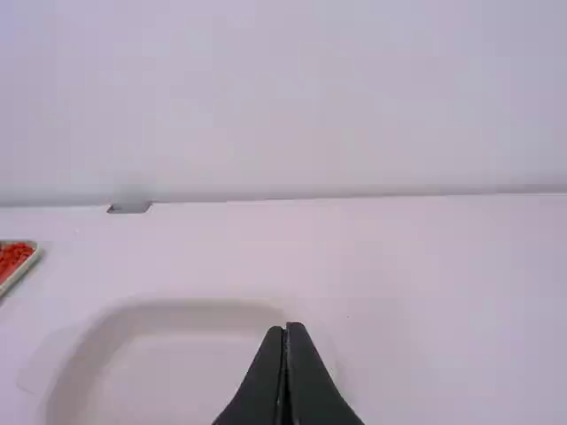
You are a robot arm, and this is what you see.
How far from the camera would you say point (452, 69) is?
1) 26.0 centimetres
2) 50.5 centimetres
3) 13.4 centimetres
2
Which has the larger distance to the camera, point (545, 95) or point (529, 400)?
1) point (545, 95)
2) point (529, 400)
1
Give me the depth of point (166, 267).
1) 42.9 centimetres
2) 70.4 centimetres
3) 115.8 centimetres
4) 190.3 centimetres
1
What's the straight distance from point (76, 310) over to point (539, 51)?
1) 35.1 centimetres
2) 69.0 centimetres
2
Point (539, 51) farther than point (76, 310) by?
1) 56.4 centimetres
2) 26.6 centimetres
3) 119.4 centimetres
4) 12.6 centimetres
4
